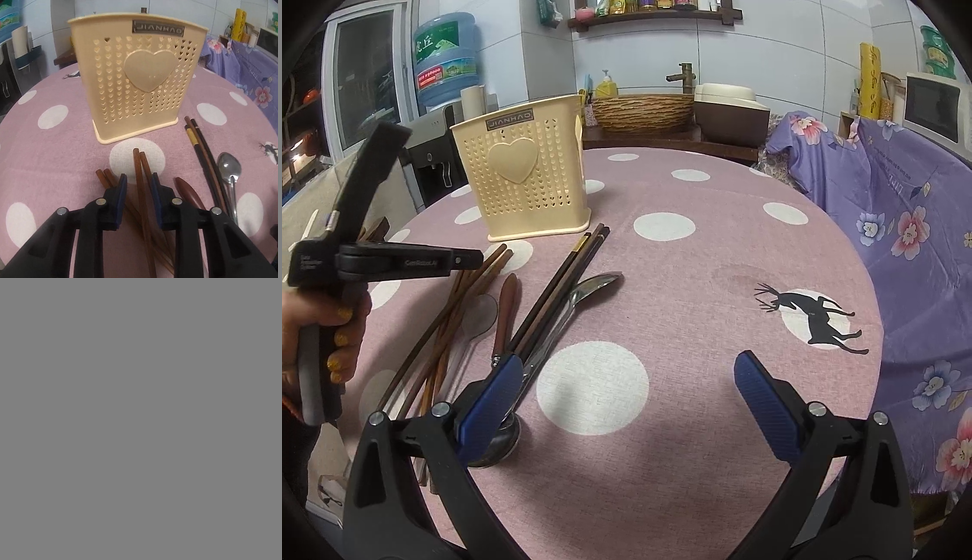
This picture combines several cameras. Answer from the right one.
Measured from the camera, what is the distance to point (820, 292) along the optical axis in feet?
0.659

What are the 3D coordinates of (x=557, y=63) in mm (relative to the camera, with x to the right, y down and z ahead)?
(-311, -940, 845)

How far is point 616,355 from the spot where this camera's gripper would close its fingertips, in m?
0.047

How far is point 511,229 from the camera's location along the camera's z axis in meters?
0.297

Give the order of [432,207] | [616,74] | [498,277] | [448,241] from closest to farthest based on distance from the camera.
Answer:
[498,277], [448,241], [432,207], [616,74]

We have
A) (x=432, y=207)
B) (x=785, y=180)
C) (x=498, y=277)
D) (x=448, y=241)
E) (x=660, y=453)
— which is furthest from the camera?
(x=785, y=180)

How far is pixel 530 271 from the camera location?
0.249 meters

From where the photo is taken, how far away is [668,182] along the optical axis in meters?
0.418

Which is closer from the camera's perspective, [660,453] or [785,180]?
[660,453]

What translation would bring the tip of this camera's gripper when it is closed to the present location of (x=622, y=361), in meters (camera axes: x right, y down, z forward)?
(-0.005, 0.018, 0.039)

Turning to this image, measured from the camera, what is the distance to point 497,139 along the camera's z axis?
22.1cm

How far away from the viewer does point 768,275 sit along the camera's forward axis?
224mm

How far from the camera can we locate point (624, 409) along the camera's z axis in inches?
5.59

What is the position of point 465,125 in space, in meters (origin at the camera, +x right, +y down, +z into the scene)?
(-0.169, -0.160, 0.204)

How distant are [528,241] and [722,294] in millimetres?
220

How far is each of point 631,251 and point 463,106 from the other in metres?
0.860

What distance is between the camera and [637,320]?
0.196 metres

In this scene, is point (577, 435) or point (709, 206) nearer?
point (577, 435)

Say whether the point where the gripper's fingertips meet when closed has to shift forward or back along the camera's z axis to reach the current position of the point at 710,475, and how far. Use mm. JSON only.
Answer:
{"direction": "back", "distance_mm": 23}

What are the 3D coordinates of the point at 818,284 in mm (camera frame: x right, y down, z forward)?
(185, 7, 209)

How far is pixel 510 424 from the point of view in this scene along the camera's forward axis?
0.401ft

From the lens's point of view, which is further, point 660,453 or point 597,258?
point 597,258

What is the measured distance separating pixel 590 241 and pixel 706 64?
1.126 metres

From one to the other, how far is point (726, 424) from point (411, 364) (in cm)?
24.6

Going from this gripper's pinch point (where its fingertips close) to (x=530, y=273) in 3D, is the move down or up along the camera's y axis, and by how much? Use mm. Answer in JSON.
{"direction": "up", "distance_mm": 40}

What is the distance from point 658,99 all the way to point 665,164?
371 millimetres

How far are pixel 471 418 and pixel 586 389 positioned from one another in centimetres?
9.7
